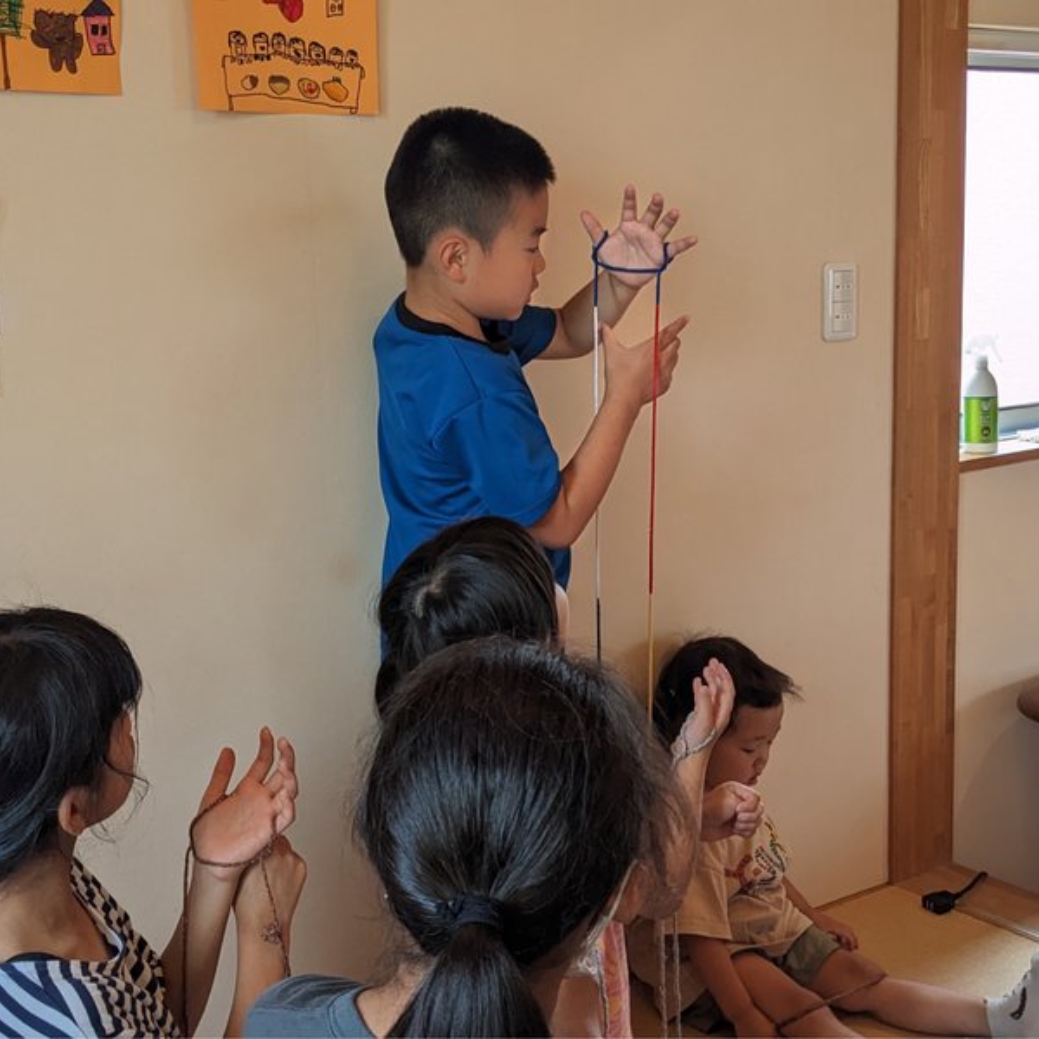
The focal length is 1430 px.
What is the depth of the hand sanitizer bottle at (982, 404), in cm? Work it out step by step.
Edges: (980, 354), (980, 453)
Physical size ≈ 15.4 cm
Size in pixels = 453 − 354 = 99 px
Depth = focal length × physical size / size in pixels = 1430 × 15.4 / 99 = 222.4 cm
